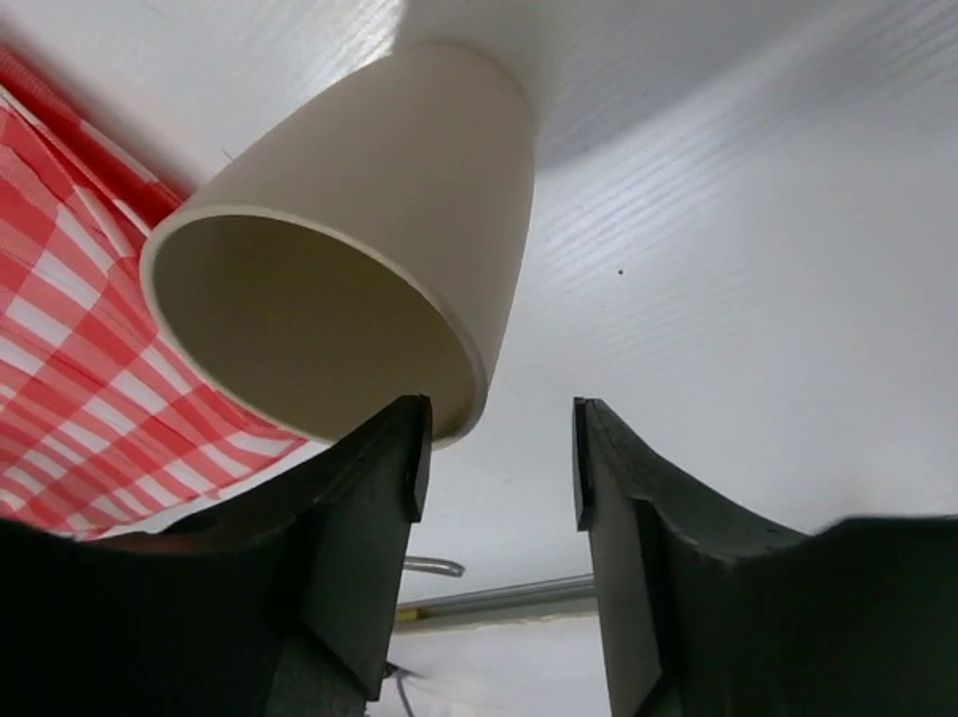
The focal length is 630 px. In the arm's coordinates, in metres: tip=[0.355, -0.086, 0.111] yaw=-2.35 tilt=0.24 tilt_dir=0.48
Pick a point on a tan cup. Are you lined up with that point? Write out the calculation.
Tan cup: at (359, 239)
Going straight down, the gripper lands at: (574, 190)
Offset right in the picture: about -0.021 m
Offset up in the picture: about 0.054 m, ignoring height (the point only appears below the landing spot because of the viewpoint)
Picture right, in the arm's axes = (cos(yaw), sin(yaw)) = (cos(-2.35), sin(-2.35)) = (-0.703, -0.711)
Picture up, in the arm's axes = (-sin(yaw), cos(yaw)) = (0.711, -0.703)
Move = offset right * picture right + offset up * picture up = -0.021 * (-0.703, -0.711) + 0.054 * (0.711, -0.703) = (0.053, -0.023) m
Goal = tip + move = (0.355, -0.086) + (0.053, -0.023) = (0.408, -0.109) m
Distance to move = sqrt(0.053^2 + (-0.023)^2) = 0.058 m
Lined up (within 0.02 m)? 0.058 >= 0.02, so no
